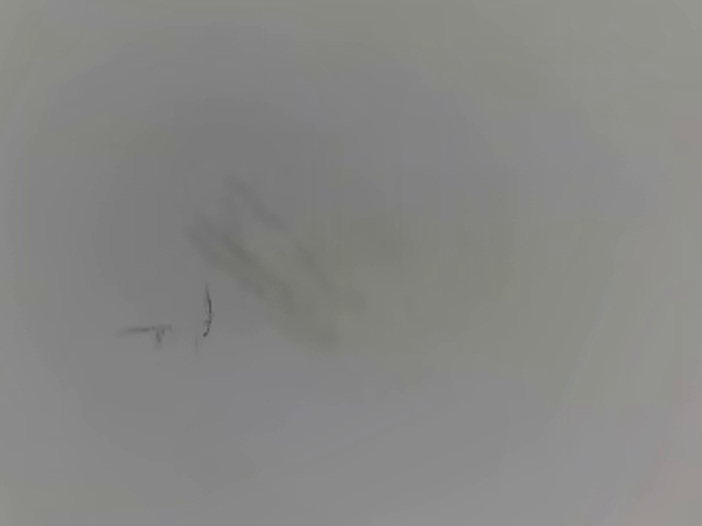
Depth check: which is nearer the camera, the surface at x=679, y=515 or the surface at x=624, y=14?
Answer: the surface at x=679, y=515
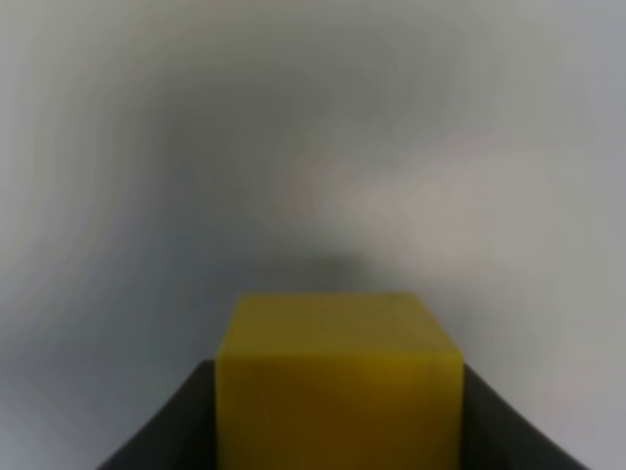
Depth check: which is nearer the camera, the surface at x=503, y=361 or the surface at x=394, y=449?
Answer: the surface at x=394, y=449
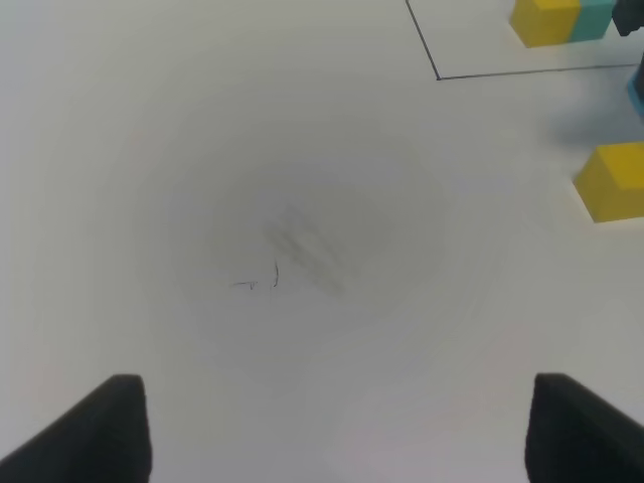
Depth check: which is nearer the camera, the surface at x=4, y=304 or the surface at x=194, y=72?
Answer: the surface at x=4, y=304
